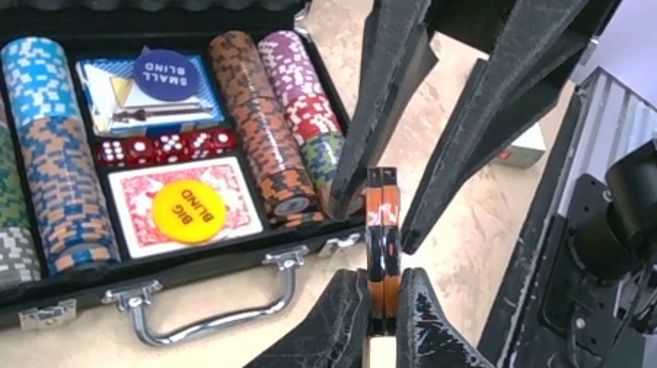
(1) How much is the width of the yellow BIG BLIND button at pixel <190, 207>? No need to be exact.
Solution: approximately 46 millimetres
(2) I want to know how far the red-backed card deck at pixel <139, 185> is from the camera. No need to be exact.
Solution: approximately 427 millimetres
(3) Measure how far the red-backed card deck at pixel <139, 185> and the yellow BIG BLIND button at pixel <190, 207> are from each other. No need to be exact.
Solution: approximately 39 millimetres
